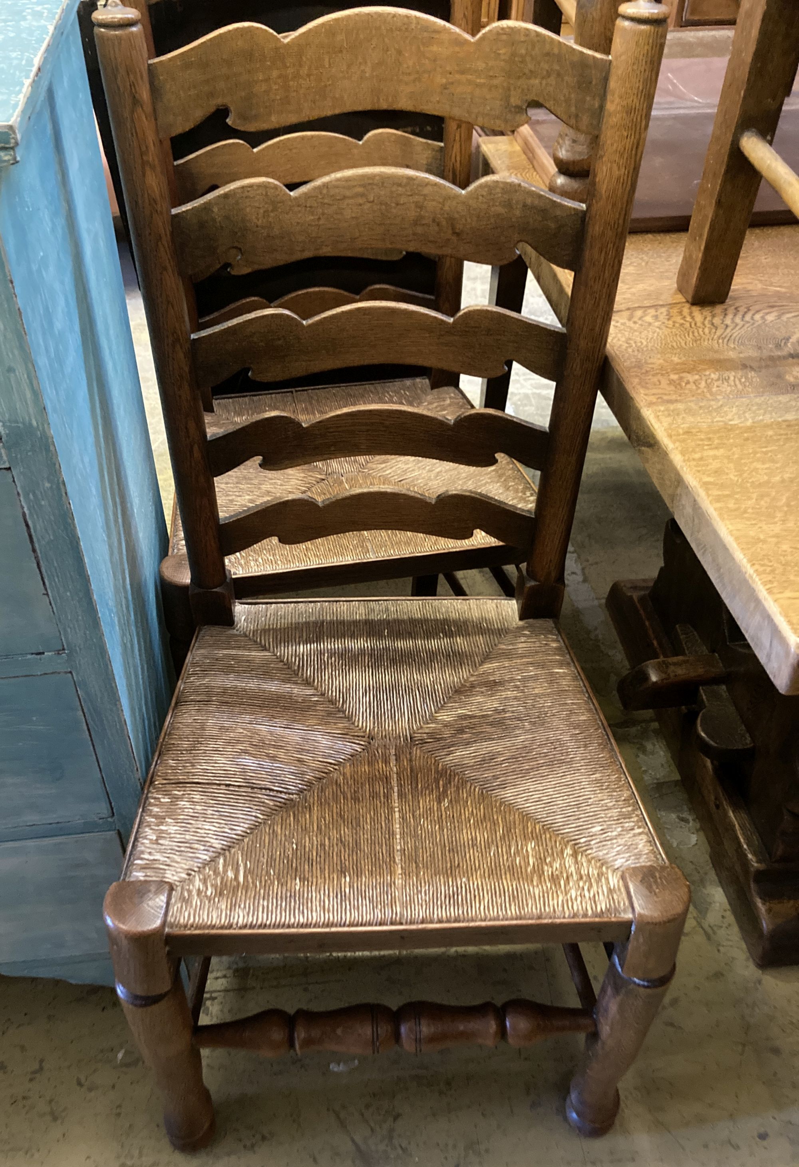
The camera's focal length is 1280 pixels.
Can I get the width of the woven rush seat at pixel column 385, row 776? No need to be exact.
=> 0.5 m
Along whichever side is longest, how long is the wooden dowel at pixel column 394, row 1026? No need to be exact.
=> 0.4 m
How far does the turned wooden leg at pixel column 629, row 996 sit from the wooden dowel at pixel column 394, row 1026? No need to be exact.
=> 0.2 m
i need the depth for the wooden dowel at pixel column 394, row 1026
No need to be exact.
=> 1.3 m
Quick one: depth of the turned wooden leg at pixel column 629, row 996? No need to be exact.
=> 1.2 m
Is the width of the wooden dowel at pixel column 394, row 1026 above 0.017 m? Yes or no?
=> yes
